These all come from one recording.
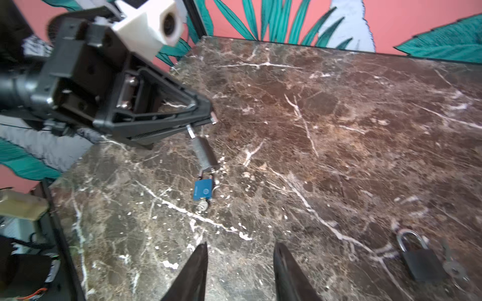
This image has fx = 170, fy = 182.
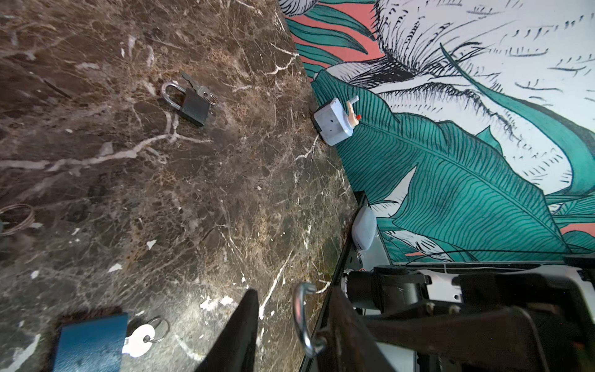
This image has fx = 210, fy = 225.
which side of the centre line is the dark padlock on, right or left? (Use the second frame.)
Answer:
Left
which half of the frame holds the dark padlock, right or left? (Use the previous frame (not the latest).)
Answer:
Right
